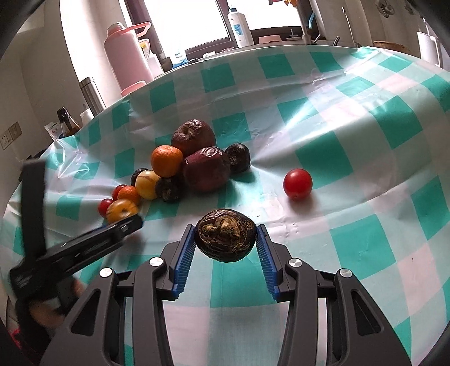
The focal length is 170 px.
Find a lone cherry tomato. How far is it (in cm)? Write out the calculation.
Position in the image: (297, 180)
Opposite edges: (297, 168), (297, 201)
Size in the image = 201 - 168 = 33 px
Actual size ≈ 3.4 cm
Distance = focal length * actual size / size in the image = 170 * 3.4 / 33 = 17.5 cm
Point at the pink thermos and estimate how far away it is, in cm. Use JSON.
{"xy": [128, 56], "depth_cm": 39.0}
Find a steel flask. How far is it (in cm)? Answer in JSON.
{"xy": [91, 94], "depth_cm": 43.6}
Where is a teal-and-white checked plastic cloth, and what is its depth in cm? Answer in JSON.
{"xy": [351, 157], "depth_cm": 15.7}
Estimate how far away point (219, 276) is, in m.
0.140
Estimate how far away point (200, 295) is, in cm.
12.9
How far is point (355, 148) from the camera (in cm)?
15.2
